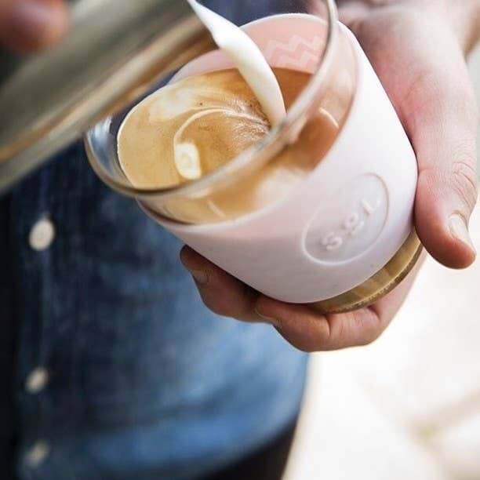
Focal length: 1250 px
**Question:** How long is the cup rim, as best you can tell?
Options: 22.1 cm | 12.9 cm | 7.5 cm | 4.4 cm
**Answer:** 7.5 cm

**Question:** How far off is the cup rim from whoever took this picture?
Options: 36.1 cm | 20.7 cm
**Answer:** 36.1 cm

**Question:** How far should the jaws open to grab the shirt button @ (41, 234)? (Unit: cm)
**Answer:** 1.3 cm

**Question:** I'd like the distance from the camera to the shirt button @ (41, 234).
Options: 23.3 cm | 47.6 cm | 16.3 cm | 33.3 cm
**Answer:** 47.6 cm

